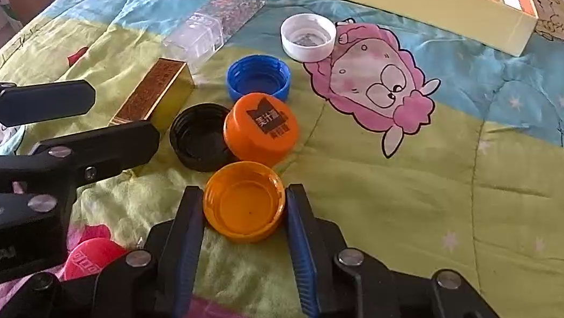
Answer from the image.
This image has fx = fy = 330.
[request] Confirm or deny: the white cap near [307, 34] is wider than 1.8cm.
[reply] Yes.
[request] How much jaw opening does the orange cap near [259, 131] require (cm)?
[reply] 2.8
